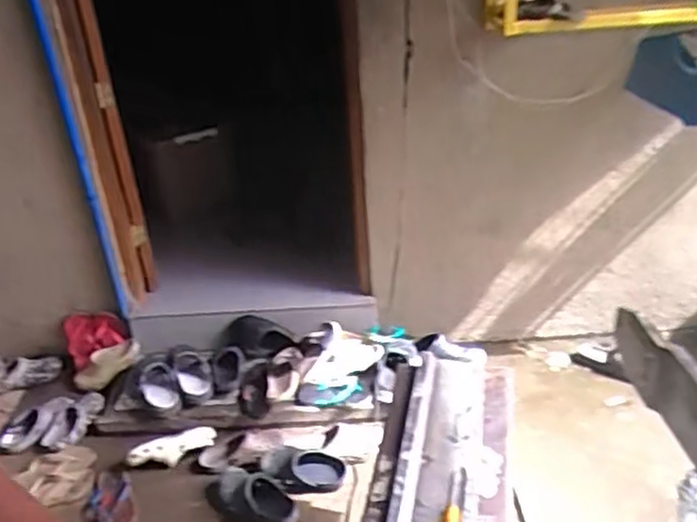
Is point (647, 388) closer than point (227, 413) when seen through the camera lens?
Yes

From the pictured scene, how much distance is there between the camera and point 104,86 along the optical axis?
1708 mm

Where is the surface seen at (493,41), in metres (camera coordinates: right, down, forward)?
(0.546, -0.824, 2.639)

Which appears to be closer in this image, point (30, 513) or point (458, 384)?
point (30, 513)

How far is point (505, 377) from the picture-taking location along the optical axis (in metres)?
1.59

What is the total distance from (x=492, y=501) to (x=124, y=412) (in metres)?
1.24

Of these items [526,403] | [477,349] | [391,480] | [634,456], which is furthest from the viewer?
[477,349]

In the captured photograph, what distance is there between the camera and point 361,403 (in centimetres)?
215.5

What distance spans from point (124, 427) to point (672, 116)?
208.5 centimetres

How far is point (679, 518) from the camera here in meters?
1.81

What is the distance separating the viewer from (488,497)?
1.32 meters

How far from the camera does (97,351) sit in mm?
2244

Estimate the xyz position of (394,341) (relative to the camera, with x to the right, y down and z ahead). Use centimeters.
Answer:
(15.3, 26.7, 229.2)

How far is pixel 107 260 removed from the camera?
211.3cm

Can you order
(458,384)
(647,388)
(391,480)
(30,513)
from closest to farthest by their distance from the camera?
(30,513), (647,388), (391,480), (458,384)

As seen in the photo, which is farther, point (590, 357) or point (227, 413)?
point (590, 357)

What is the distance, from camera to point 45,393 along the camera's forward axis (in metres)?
2.21

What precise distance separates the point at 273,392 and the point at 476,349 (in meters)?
0.77

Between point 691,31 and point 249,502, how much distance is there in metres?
2.01

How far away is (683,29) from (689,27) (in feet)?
0.09

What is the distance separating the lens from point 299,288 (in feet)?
7.81

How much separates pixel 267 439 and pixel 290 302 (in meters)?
0.48

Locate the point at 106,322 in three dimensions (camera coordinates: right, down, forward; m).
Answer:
(-0.785, 0.201, 2.249)
